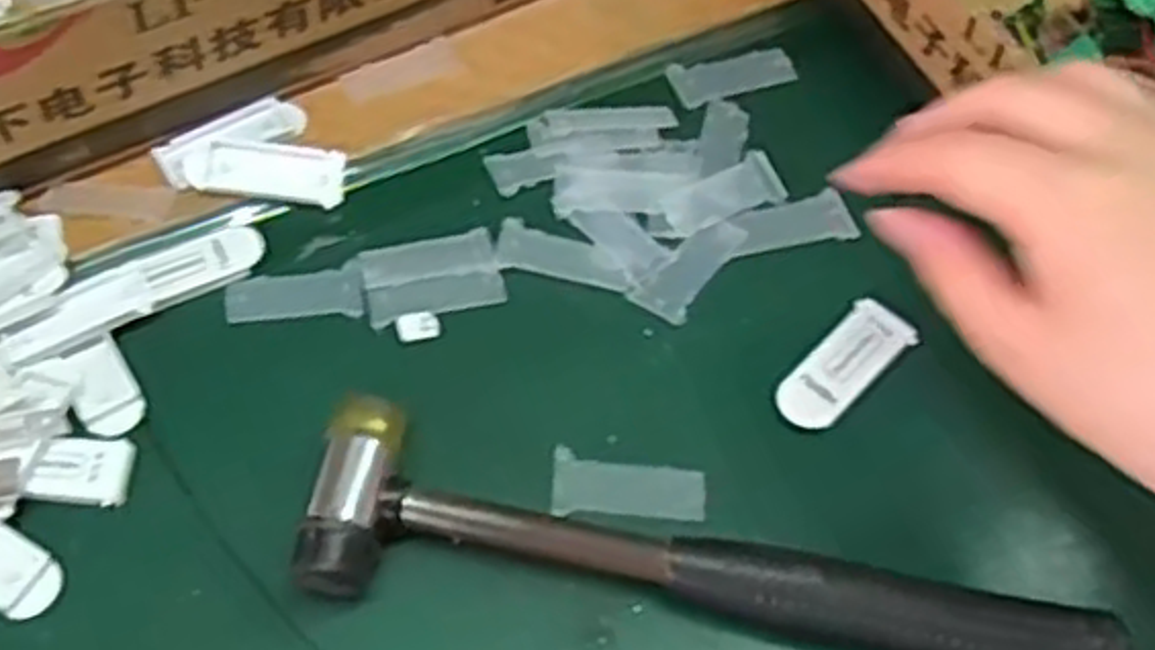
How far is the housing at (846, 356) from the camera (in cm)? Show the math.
Opposite edges: (786, 421), (896, 312)
Real size ~ 5.2 cm
Apparent size = sqrt((896 - 786)**2 + (421 - 312)**2) = 155 px
Focal length ~ 1190 px
Distance = focal length * real size / apparent size = 1190 * 5.2 / 155 = 39.9 cm
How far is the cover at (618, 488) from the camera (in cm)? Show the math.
Opposite edges: (551, 479), (706, 489)
Real size ~ 4.9 cm
Apparent size = sqrt((706 - 551)**2 + (489 - 479)**2) = 155 px
Distance = focal length * real size / apparent size = 1190 * 4.9 / 155 = 37.6 cm
